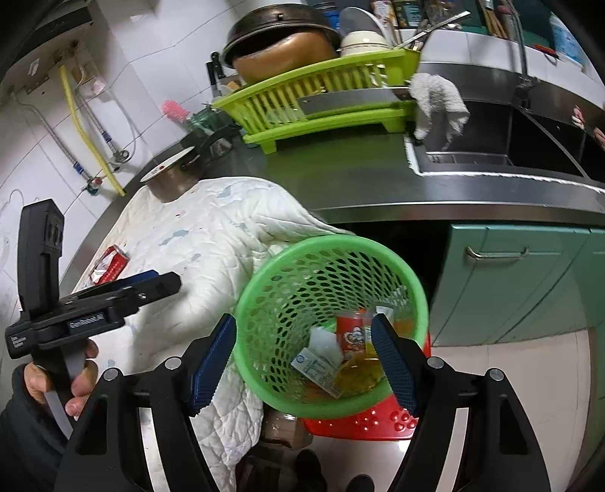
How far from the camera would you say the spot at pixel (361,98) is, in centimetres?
roughly 33.9 centimetres
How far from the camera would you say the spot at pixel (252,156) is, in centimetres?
roughly 55.9 centimetres
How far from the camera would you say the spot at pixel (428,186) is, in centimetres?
roughly 28.6 centimetres
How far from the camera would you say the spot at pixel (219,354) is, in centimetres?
roughly 9.0 centimetres
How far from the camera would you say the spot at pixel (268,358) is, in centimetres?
roughly 35.4 centimetres
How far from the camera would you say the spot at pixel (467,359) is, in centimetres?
roughly 67.5 centimetres
